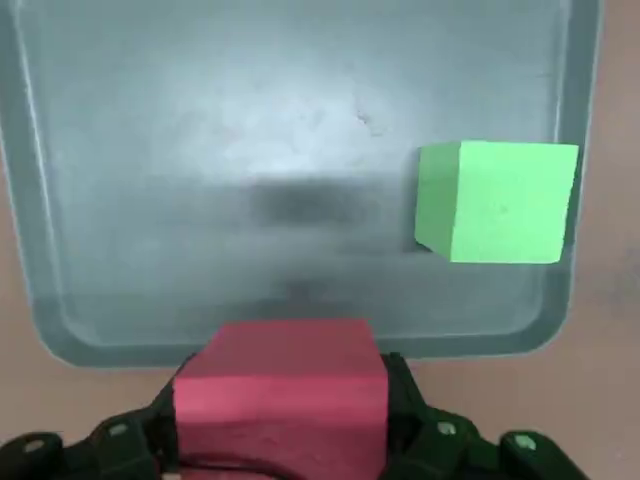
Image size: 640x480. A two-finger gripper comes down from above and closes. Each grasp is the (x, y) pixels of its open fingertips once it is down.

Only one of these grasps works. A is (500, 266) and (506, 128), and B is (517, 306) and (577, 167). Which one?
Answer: A

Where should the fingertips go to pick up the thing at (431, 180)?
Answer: [[479, 272], [499, 121]]

